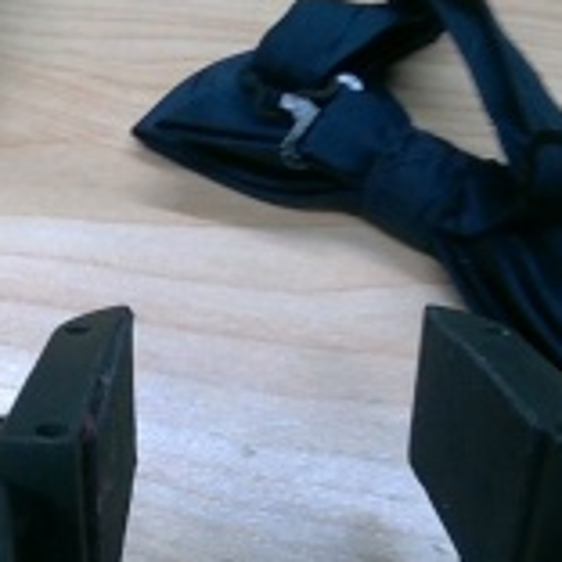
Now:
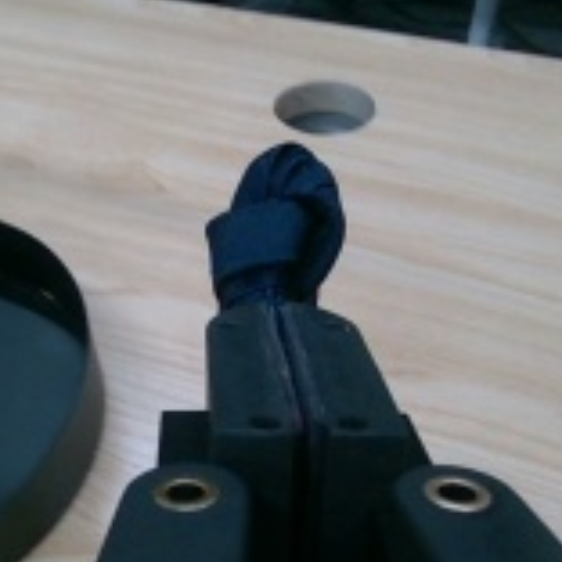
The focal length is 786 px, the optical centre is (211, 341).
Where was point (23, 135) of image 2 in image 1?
out of view
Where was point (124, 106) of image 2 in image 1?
out of view
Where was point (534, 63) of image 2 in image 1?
out of view
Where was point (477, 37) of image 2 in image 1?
out of view
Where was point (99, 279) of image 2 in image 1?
out of view
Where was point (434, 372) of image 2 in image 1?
out of view
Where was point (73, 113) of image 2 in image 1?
out of view
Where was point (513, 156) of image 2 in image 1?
out of view
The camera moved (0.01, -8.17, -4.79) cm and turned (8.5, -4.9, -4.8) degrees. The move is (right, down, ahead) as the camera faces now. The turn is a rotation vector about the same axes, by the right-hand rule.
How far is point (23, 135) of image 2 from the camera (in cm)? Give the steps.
In image 1: out of view, so can't triangulate
Estimated depth: about 38.4 cm
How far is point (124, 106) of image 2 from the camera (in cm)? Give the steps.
In image 1: out of view, so can't triangulate
Estimated depth: about 39.6 cm
